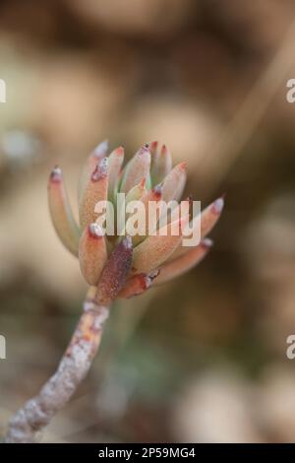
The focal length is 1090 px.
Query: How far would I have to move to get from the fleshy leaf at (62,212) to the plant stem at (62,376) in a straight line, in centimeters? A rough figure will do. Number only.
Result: 3
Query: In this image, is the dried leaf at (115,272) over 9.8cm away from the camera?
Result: yep
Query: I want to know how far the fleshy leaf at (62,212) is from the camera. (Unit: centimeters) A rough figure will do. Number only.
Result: 18
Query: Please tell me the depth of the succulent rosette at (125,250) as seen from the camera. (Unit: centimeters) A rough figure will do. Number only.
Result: 17
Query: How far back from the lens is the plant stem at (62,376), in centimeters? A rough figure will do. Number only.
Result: 17
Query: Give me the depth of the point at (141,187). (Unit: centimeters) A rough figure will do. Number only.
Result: 17
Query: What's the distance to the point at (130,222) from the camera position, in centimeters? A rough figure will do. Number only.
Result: 17
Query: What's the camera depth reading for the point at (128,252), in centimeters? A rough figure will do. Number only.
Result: 17
